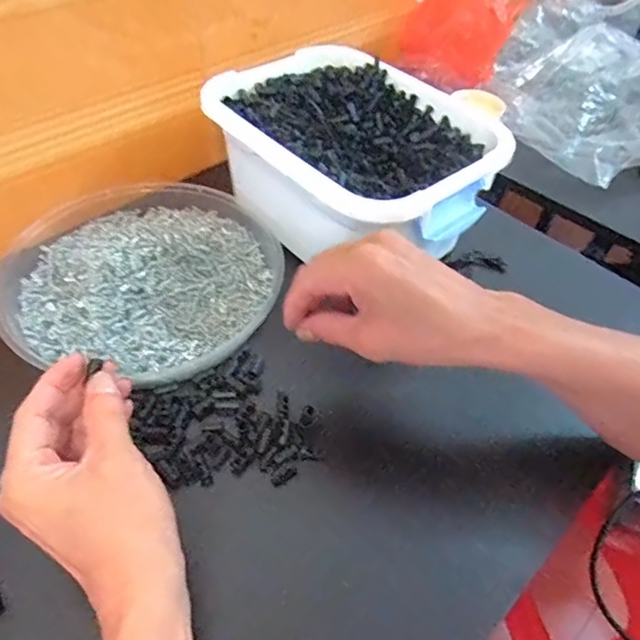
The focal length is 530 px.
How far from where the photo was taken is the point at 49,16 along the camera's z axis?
431 millimetres

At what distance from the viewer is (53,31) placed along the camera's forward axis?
0.440 meters

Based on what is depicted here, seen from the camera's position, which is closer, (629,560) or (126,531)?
(126,531)

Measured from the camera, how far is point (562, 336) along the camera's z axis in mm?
313

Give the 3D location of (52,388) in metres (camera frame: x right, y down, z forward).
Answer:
(-0.152, 0.039, 0.301)

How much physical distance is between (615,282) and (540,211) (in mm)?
137

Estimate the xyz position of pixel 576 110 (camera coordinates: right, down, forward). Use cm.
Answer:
(33.8, -27.6, 69.9)

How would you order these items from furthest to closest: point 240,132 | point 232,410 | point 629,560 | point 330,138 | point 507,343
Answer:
1. point 629,560
2. point 330,138
3. point 240,132
4. point 232,410
5. point 507,343

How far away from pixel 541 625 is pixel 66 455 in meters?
0.828

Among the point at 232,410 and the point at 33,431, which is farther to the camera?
the point at 232,410

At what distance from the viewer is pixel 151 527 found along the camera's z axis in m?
0.274

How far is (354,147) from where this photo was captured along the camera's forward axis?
0.513 metres

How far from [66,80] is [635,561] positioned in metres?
0.796

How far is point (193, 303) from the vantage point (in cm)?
45.3

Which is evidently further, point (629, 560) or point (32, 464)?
point (629, 560)

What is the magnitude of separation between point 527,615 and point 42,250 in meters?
0.884

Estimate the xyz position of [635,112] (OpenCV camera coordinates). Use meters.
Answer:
(0.408, -0.268, 0.684)

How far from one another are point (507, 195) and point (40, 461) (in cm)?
55.4

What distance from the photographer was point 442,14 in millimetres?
664

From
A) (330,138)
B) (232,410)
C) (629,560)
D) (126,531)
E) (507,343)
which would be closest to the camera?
(126,531)

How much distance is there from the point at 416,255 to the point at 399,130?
9.30 inches

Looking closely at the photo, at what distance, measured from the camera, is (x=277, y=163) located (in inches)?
16.68

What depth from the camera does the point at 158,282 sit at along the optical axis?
0.449 meters
